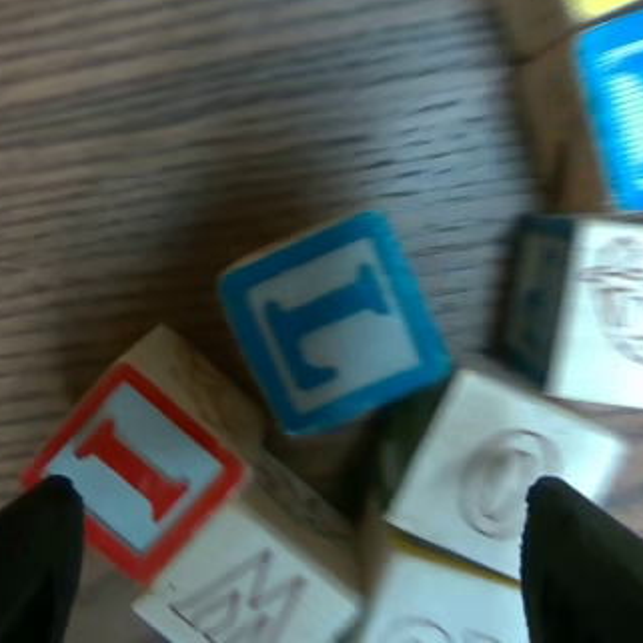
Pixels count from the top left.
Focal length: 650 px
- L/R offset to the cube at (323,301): Right by 0.6 cm
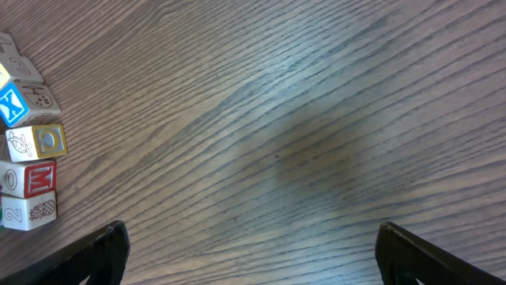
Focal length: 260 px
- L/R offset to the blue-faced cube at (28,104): Left by 19.4 cm
